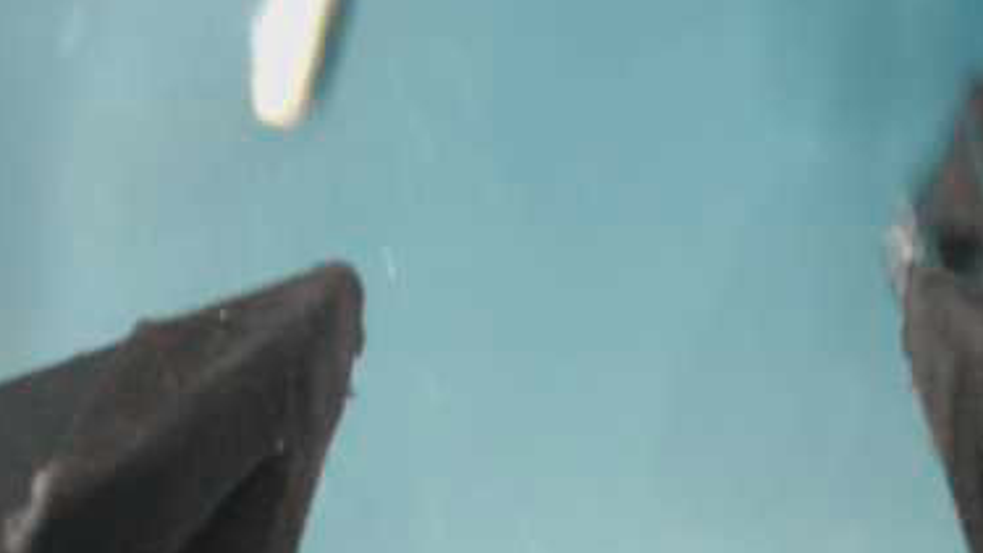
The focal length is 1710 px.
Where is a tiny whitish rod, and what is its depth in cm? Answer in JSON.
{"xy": [297, 24], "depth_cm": 27.6}
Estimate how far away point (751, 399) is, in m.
0.299
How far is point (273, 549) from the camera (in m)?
0.133
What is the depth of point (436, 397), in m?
0.291
